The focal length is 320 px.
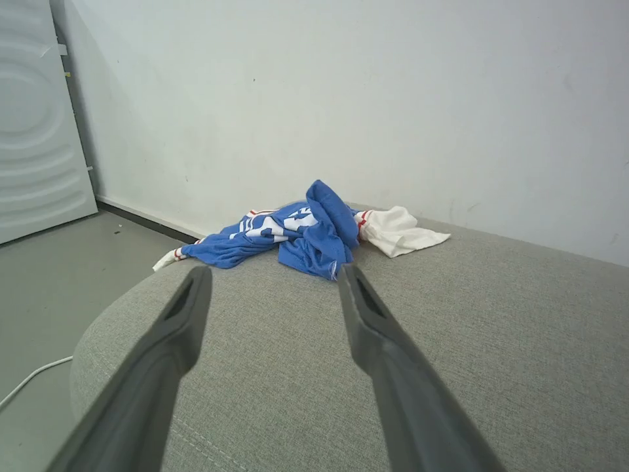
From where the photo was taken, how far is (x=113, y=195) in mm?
1417

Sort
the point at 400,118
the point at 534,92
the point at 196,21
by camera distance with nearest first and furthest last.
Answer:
the point at 534,92 → the point at 400,118 → the point at 196,21

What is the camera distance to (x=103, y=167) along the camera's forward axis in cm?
135.7

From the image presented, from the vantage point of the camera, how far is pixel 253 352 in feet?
0.957

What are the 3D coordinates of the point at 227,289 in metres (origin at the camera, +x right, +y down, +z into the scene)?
(-0.100, 0.061, 0.366)

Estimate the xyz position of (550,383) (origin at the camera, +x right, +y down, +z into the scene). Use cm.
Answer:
(18.1, 11.4, 26.2)

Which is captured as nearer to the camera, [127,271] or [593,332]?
[593,332]

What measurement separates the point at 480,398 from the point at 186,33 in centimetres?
103.3

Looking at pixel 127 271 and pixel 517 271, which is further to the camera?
pixel 127 271

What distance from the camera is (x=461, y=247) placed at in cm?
45.9

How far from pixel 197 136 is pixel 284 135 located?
1.094ft

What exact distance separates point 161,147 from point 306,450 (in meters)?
1.127

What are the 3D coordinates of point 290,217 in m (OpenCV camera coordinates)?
(-0.032, -0.023, 0.417)

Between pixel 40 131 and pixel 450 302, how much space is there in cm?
148.3

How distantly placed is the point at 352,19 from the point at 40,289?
1.146m

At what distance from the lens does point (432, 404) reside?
0.061 metres

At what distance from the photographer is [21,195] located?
1113mm

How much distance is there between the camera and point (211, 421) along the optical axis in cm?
23.9

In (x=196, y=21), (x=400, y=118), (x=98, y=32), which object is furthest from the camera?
(x=98, y=32)

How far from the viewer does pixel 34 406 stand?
0.608 m

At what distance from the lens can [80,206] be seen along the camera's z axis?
1.334 meters

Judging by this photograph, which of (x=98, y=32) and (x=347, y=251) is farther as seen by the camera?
(x=98, y=32)

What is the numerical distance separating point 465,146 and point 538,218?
18.9cm
